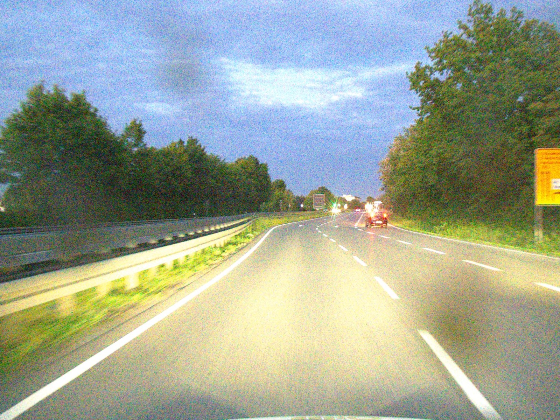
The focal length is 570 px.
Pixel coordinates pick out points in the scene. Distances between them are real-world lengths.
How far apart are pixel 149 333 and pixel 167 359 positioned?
1273mm

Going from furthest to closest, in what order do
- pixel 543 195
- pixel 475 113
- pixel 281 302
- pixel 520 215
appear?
pixel 475 113
pixel 520 215
pixel 543 195
pixel 281 302

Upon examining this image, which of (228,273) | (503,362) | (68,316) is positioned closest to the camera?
(503,362)

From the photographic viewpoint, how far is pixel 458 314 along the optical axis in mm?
8799

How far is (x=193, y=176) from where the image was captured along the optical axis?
75.3 metres

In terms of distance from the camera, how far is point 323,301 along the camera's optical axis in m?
9.74

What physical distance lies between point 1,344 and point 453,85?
39510 millimetres

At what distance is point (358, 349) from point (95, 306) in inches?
176

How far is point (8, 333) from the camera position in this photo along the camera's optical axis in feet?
21.1

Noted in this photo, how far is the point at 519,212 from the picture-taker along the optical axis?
1334 inches

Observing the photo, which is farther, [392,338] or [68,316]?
[68,316]

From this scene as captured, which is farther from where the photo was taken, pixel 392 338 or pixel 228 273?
pixel 228 273

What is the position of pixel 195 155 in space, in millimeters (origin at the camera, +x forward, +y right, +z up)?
(76185, -11263, 6950)

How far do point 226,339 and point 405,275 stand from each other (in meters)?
7.99

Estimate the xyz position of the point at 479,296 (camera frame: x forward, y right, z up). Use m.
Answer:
(10.56, 3.78, -1.57)

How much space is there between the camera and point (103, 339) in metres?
6.78

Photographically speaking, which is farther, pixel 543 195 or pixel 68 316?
pixel 543 195

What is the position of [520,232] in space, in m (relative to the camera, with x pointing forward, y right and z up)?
(32.62, 14.15, -1.26)

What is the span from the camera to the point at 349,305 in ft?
30.7

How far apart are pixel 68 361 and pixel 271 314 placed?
3.35 m

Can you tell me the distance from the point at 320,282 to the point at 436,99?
37.4m

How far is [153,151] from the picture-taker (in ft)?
218

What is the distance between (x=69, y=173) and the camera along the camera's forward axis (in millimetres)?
42996
